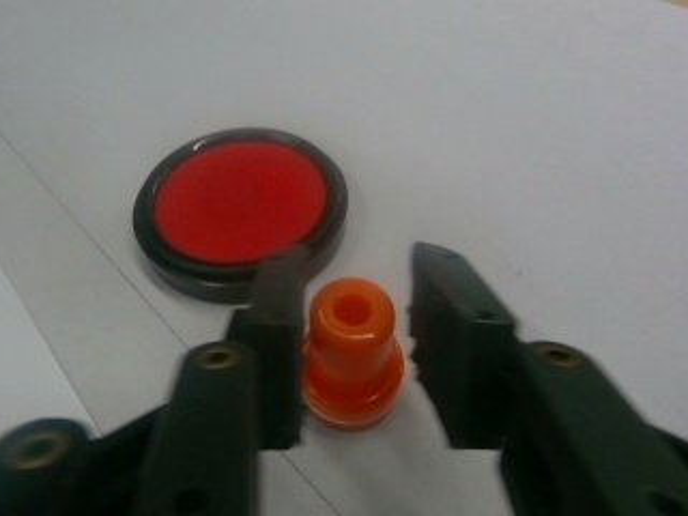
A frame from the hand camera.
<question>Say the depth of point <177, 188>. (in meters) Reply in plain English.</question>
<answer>Point <177, 188> is at a depth of 0.152 m.</answer>
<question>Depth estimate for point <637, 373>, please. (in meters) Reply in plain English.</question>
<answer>The distance between the lens and point <637, 373> is 0.129 m.</answer>
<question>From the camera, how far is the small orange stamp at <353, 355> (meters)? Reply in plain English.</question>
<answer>The z-distance from the camera to the small orange stamp at <353, 355> is 0.082 m.</answer>
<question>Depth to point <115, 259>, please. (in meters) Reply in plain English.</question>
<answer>Relative to the camera, point <115, 259> sits at a depth of 0.149 m.</answer>
